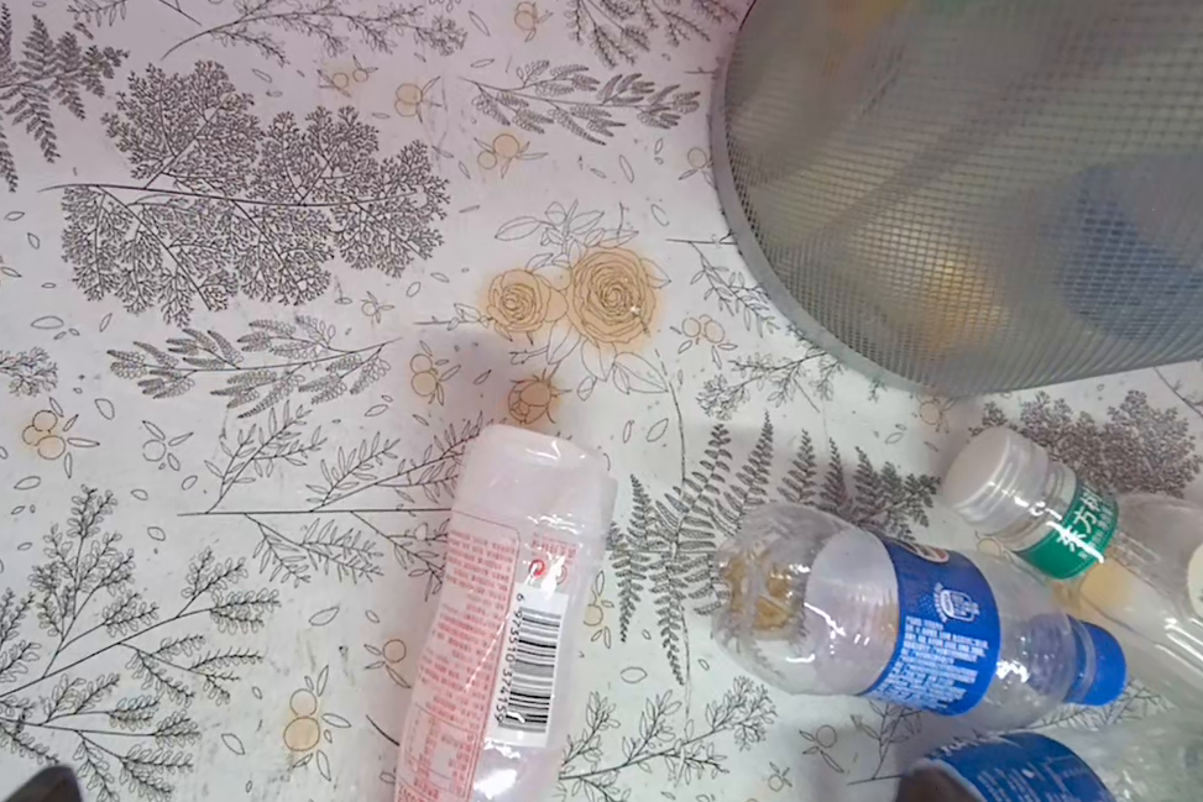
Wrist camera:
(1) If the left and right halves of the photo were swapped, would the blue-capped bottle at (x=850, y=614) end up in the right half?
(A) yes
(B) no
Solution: B
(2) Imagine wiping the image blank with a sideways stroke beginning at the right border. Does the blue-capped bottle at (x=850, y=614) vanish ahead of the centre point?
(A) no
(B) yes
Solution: B
